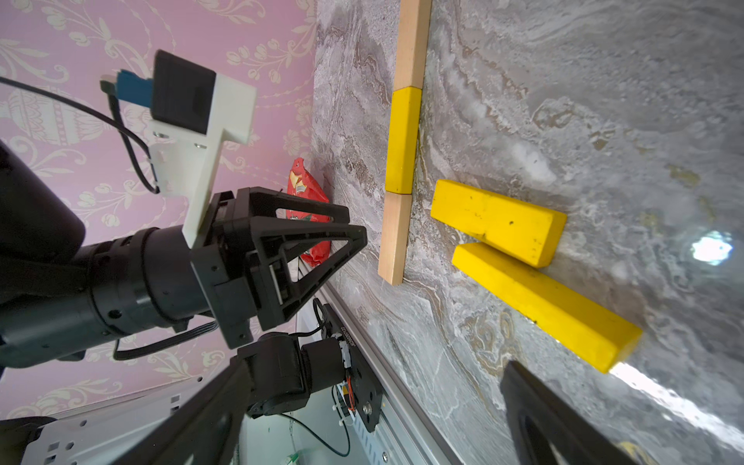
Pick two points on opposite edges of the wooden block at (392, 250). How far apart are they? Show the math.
True span ~ 8.8 cm
Edges: (390, 283), (398, 194)
Span in the image = sqrt((398 - 390)**2 + (283 - 194)**2) = 89 px
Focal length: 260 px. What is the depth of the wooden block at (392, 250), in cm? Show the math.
Depth = focal length * true span / span in the image = 260 * 8.8 / 89 = 25.7 cm
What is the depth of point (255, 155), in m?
0.556
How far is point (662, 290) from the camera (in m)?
0.114
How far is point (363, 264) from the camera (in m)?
0.359
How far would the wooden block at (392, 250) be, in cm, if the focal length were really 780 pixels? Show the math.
Depth = focal length * true span / span in the image = 780 * 8.8 / 89 = 77.1 cm
